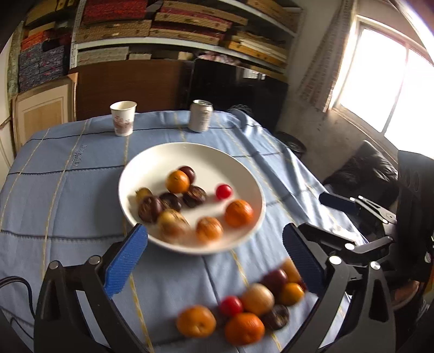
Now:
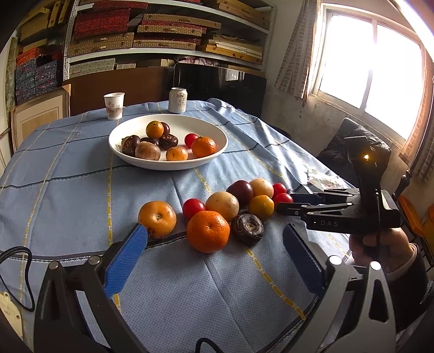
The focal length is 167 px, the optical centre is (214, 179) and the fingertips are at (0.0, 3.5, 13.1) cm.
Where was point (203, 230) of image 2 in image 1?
[242, 338]
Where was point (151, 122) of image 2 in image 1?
[173, 174]
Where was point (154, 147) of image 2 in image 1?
[182, 225]
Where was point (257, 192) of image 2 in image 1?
[289, 278]
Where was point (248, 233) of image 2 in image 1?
[277, 326]
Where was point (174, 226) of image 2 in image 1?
[213, 331]
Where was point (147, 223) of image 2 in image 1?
[190, 334]
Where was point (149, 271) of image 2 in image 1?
out of view
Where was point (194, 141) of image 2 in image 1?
[227, 203]
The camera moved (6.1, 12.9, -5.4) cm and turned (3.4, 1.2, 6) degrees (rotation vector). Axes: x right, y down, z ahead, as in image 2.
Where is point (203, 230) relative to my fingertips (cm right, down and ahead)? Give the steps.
Match in image 1: (242, 338)
Lens distortion: too large to triangulate
Depth ~ 16.1 cm
Right of the camera ~ -1.1 cm
Down from the camera ~ 5.1 cm
From the fingertips = (right, down, depth) - fingertips = (-1.1, 5.1, 16.1) - (0.0, 3.5, 13.1) = (-1.1, 1.6, 3.0) cm
Between the fingers? no
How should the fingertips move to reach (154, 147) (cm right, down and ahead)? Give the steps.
Match in image 1: (182, 225)
Lens distortion: small
Corrected for the turn = (182, 225) rotated by (-3.4, -1.2, -6) degrees = (183, 239)
Shift in y = 239 - 147 = 92 px
Pixels from centre = 239 - 179 = 60 px
Depth = (focal length * move down - pixels from centre * move ahead) / shift = (167 * 12.9 - 60 * (-5.4)) / 92 = (2154.3 - (-324)) / 92 = 2478.3 / 92 = 26.9 cm
Right of the camera ~ -10.2 cm
Down from the camera ~ -5.3 cm
From the fingertips = (right, down, depth) - fingertips = (-10.2, -5.3, 26.9) - (0.0, 3.5, 13.1) = (-10.2, -8.8, 13.8) cm
Between the fingers? no
